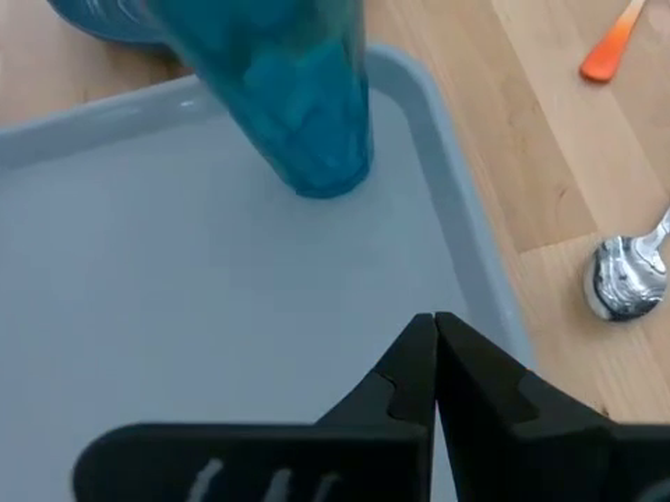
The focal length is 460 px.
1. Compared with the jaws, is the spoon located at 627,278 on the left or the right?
Easy: right.
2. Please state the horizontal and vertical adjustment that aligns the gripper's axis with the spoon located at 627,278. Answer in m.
It's 0.109 meters right and 0.035 meters down.
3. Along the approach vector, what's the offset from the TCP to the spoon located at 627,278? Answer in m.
The spoon located at 627,278 is 0.111 meters ahead.
